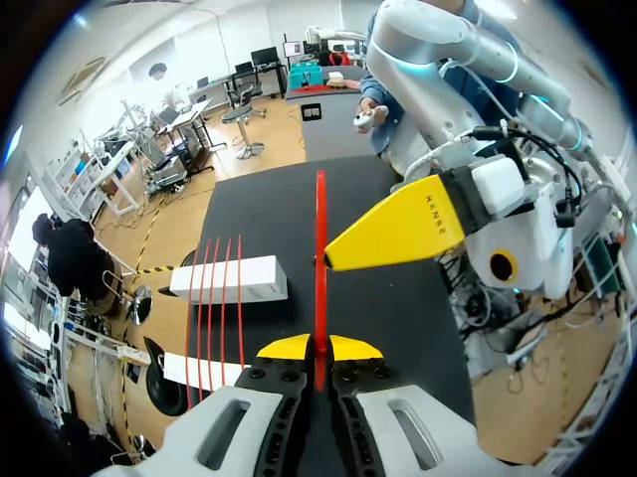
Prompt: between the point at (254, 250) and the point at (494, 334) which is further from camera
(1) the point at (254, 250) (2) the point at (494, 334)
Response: (2) the point at (494, 334)

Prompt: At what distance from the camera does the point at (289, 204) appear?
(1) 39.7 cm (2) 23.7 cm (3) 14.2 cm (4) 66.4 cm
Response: (4) 66.4 cm

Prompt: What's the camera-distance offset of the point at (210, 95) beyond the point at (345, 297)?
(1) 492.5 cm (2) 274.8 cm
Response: (2) 274.8 cm

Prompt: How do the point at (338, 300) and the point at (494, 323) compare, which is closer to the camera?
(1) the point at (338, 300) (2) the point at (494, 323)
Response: (1) the point at (338, 300)

